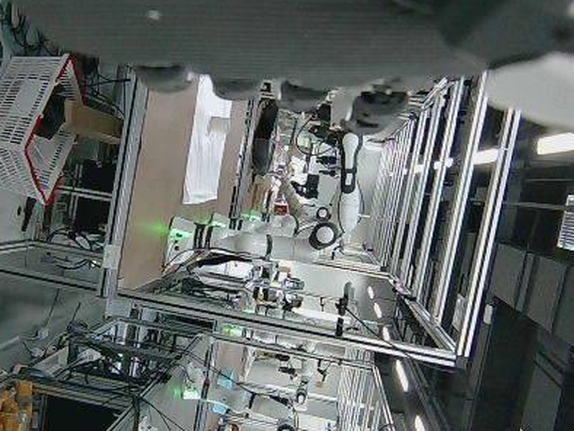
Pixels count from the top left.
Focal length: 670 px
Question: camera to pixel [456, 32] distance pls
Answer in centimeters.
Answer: Approximately 9.8 cm

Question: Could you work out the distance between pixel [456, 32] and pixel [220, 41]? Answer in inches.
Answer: Approximately 1.4 in

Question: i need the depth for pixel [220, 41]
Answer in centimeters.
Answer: Approximately 11.0 cm

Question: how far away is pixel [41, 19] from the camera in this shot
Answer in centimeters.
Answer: Approximately 11.3 cm

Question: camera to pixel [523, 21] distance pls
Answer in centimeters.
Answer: Approximately 9.1 cm

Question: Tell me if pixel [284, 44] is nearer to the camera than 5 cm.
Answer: No

